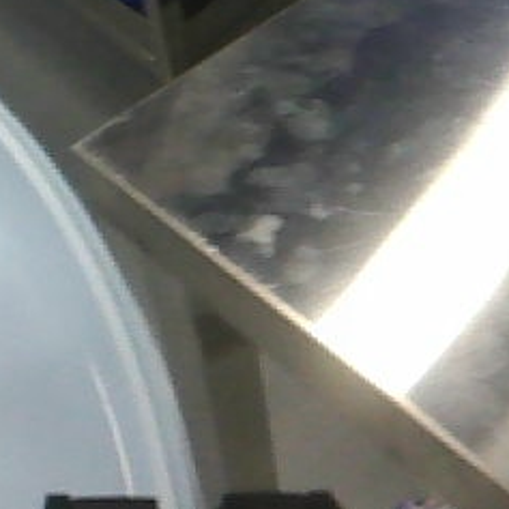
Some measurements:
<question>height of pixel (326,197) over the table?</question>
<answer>0.0 cm</answer>
